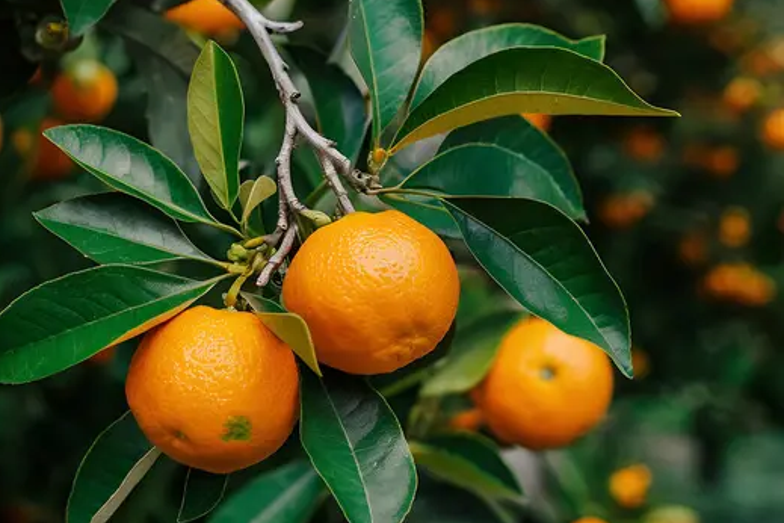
**Question:** Exceeds 3 centimeters in width: the orange fruit near x=373, y=290? Yes or no?
**Answer:** Yes

**Question:** How long is the glossy green leaf near x=523, y=92 at its longest point in cm? Leave out the unit.
**Answer:** 9.1

**Question:** How far away from the viewer does the orange fruit near x=373, y=290 sit in cm? Leave out the unit.
**Answer:** 53.6

